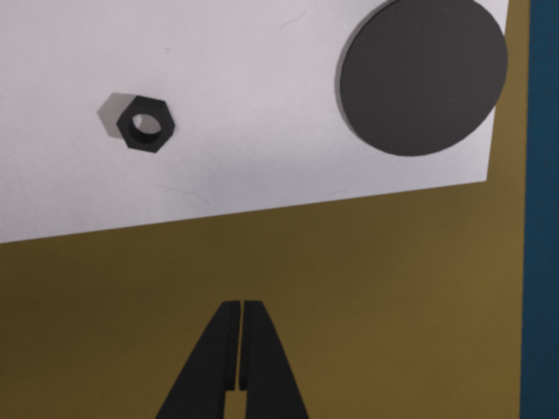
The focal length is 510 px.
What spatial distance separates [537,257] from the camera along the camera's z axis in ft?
5.21

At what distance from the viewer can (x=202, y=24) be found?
255 millimetres

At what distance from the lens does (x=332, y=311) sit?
1.214 feet

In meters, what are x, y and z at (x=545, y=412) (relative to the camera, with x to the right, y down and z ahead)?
(1.056, 0.806, 2.022)

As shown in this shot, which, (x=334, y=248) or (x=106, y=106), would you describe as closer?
(x=106, y=106)

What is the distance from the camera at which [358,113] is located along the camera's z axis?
11.09 inches

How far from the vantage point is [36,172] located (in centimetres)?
29.3

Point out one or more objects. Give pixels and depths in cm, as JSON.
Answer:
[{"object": "coaster", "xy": [423, 75], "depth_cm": 27.3}, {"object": "nut", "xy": [139, 136], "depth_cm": 27.8}]

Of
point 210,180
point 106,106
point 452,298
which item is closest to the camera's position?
point 106,106

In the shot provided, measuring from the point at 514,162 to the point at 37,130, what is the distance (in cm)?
28.0

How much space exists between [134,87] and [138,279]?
13.5cm

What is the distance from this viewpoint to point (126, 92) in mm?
271

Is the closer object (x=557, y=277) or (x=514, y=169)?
(x=514, y=169)

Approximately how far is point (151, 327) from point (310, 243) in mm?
133

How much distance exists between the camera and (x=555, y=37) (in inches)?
48.05

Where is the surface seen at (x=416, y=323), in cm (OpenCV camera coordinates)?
(10.3, 8.6, 38.2)

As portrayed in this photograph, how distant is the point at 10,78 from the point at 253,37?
0.418ft

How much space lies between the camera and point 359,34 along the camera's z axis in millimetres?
259
